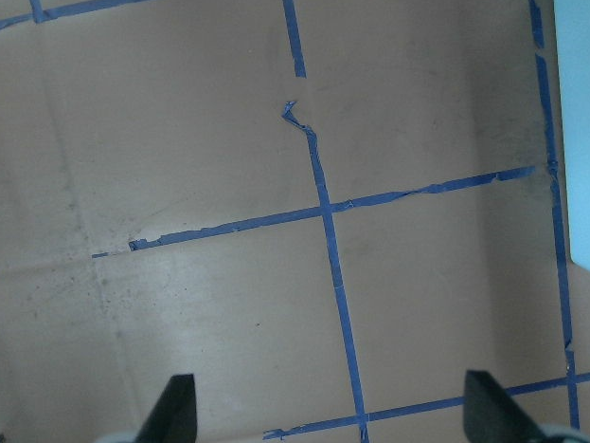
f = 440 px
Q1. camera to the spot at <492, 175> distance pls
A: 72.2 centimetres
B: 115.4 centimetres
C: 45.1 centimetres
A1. C

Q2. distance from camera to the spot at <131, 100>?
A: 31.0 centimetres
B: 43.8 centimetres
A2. B

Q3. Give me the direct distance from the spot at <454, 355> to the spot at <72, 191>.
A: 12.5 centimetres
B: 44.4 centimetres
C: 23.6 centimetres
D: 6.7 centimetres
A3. B

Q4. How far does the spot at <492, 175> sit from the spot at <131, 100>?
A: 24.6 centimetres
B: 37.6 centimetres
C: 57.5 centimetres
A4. B

